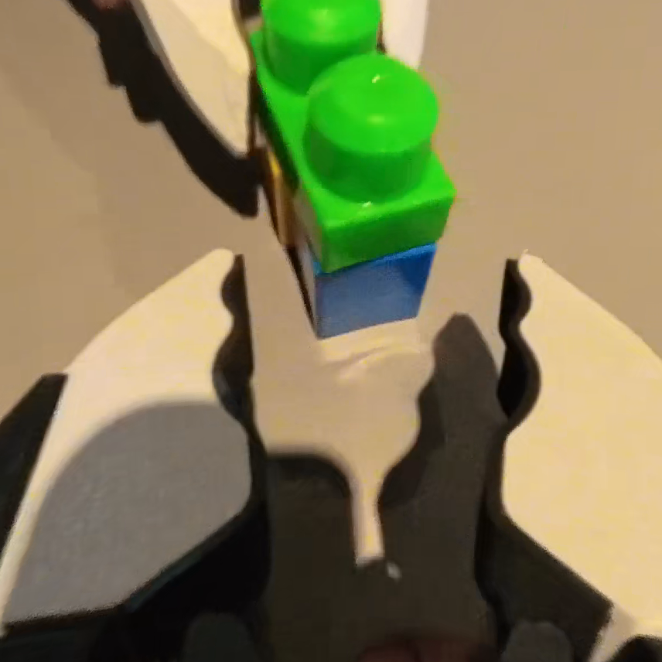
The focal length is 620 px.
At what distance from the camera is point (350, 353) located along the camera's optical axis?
0.18 metres

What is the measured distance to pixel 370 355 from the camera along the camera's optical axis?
0.18 m

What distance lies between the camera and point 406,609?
153 millimetres

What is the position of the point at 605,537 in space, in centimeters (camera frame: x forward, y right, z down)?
(6.7, 3.0, 2.2)

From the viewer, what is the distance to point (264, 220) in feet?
0.66

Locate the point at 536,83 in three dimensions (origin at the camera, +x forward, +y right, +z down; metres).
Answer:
(0.226, 0.079, -0.094)

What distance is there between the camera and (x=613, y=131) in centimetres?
21.6

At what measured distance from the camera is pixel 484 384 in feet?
0.58

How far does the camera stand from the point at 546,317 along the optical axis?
0.10 m

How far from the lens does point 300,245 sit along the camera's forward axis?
0.574 feet

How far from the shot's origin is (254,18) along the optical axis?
24.1 centimetres
